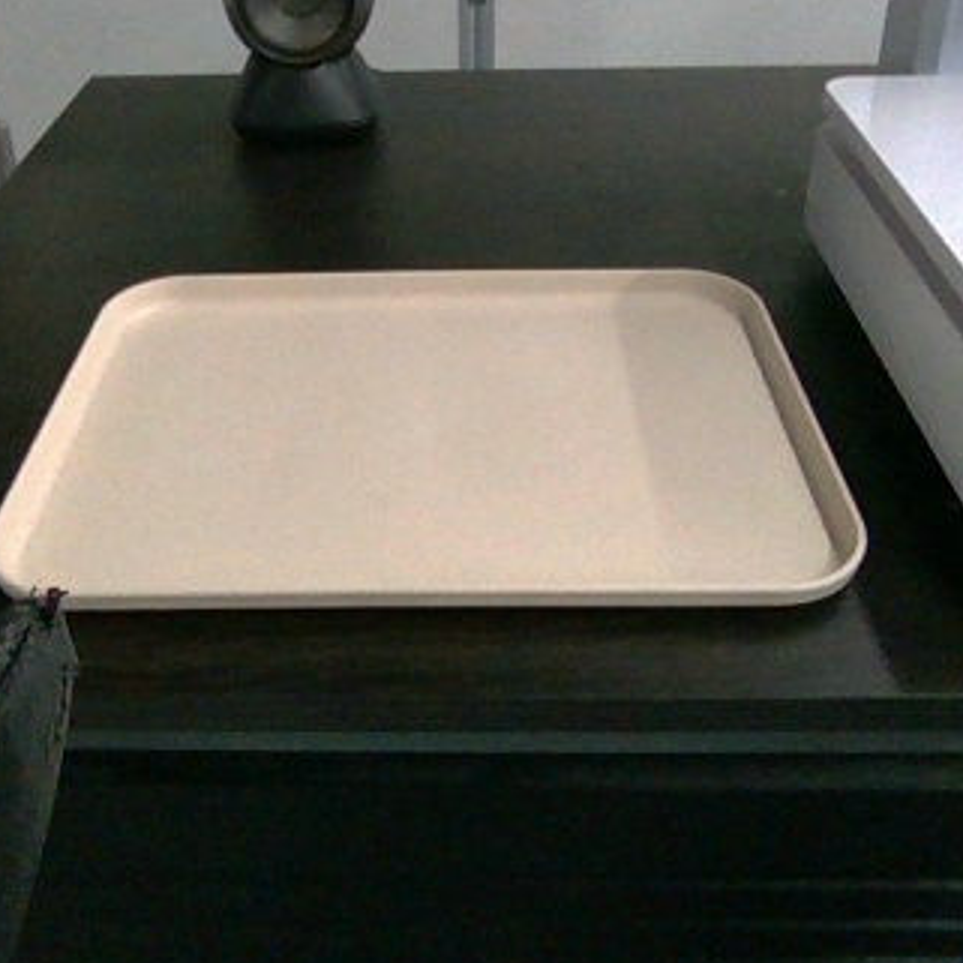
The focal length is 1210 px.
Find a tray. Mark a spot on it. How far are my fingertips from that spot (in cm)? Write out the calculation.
Where the fingertips would meet: at (544, 609), depth ≈ 10.0 cm
Tray: at (517, 436), depth ≈ 47.8 cm
Forward = object depth - fingertip depth = 47.8 - 10.0 = 37.8 cm
Right of the fingertips ≈ 2.2 cm
Down from the fingertips ≈ 1.7 cm
Straight-line distance = sqrt(forward^2 + right^2 + down^2) = sqrt(37.8^2 + 2.2^2 + 1.7^2) = 37.9 cm
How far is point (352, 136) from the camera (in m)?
0.751
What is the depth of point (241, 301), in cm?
57.8
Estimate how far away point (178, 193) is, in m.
0.692
